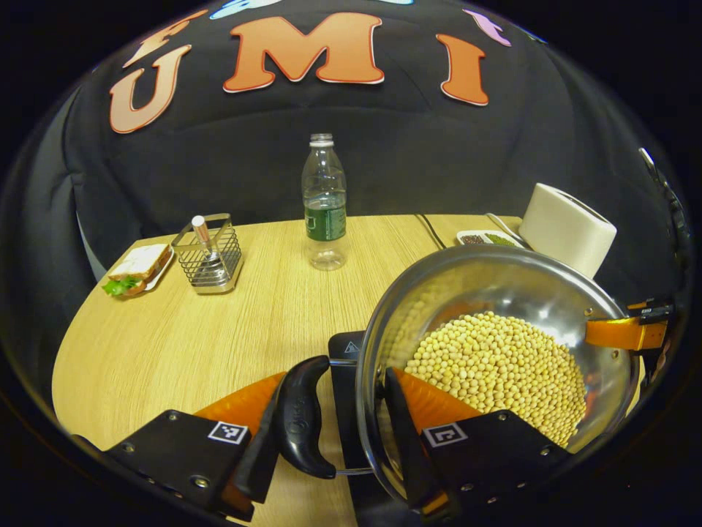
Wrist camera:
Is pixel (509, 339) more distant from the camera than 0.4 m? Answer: Nope
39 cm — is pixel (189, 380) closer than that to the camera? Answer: Yep
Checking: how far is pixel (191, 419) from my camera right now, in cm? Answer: Roughly 5.6 cm
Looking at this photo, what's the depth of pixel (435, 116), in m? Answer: Roughly 0.406 m
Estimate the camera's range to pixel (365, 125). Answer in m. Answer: Roughly 0.416 m
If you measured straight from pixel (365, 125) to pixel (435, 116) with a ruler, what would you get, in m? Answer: Roughly 0.168 m
